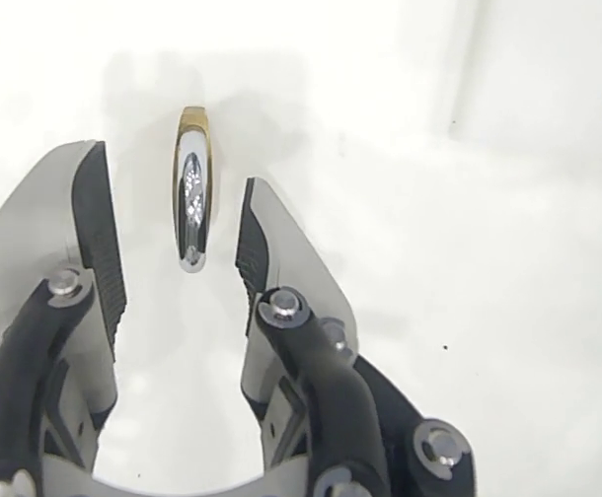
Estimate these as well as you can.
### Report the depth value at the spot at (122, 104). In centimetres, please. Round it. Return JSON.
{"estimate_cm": 15}

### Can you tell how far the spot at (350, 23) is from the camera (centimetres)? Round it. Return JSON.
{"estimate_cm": 16}

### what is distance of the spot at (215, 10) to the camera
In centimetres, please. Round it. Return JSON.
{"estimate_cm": 15}

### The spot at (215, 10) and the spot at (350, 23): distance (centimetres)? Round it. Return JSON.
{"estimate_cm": 5}

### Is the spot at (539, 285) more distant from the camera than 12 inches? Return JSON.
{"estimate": false}

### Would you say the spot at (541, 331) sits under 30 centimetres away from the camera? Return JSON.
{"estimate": true}

